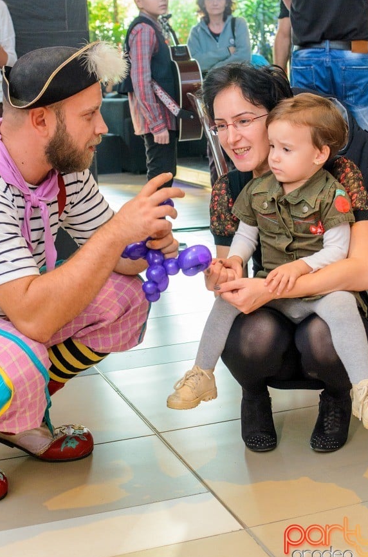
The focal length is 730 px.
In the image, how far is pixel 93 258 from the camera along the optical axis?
5.33 ft

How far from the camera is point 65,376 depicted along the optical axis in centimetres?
196

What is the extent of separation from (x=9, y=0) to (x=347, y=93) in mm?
1730

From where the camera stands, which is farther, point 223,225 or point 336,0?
point 336,0

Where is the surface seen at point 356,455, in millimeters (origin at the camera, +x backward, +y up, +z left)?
(-1838, -440, -430)

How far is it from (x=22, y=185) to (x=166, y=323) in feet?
4.81

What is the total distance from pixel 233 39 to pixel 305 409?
371cm

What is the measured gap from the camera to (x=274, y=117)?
1.80m

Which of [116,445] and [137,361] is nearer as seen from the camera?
[116,445]

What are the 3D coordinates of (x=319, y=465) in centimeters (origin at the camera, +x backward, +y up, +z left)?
(-180, -45, -33)

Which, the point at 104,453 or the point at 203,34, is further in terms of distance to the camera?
the point at 203,34

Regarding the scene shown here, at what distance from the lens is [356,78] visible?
10.4 feet

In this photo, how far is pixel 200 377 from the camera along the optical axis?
1.82 metres

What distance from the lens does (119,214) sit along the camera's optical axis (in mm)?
1615

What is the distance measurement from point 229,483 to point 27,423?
491 millimetres

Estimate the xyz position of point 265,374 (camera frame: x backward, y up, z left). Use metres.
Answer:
(-1.82, -0.24, -0.20)

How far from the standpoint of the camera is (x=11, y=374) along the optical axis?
5.27 feet

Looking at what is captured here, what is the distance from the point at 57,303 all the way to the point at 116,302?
340 mm

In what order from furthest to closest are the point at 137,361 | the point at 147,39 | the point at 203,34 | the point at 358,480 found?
1. the point at 203,34
2. the point at 147,39
3. the point at 137,361
4. the point at 358,480

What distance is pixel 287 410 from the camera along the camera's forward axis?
7.01 feet

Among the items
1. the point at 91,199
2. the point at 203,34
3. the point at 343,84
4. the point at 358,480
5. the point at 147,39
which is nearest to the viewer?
the point at 358,480

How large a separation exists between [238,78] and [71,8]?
212cm

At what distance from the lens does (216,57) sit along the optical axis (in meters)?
5.24
